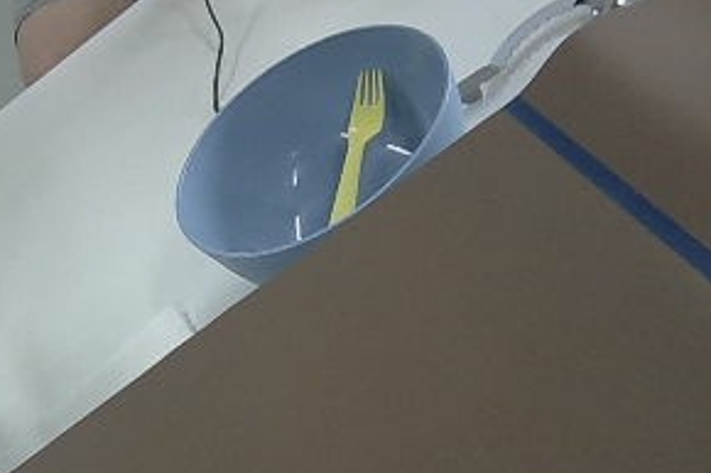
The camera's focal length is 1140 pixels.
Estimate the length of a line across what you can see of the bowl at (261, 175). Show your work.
True size ≈ 19.5 cm
Edge pixels: (187, 236), (440, 46)
Apparent size = √((440 − 187)² + (236 − 46)²) = 316 px
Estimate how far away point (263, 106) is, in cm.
78.7
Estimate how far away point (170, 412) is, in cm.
61.4
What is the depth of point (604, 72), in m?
0.579
